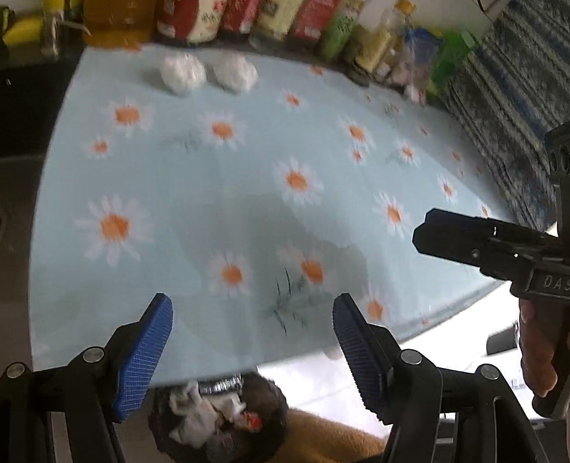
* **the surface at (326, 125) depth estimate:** 379 mm
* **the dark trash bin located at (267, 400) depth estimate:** 517 mm
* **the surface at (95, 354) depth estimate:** 69 mm
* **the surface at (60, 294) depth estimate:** 162 mm
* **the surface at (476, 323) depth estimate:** 1619 mm
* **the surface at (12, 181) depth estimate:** 329 mm
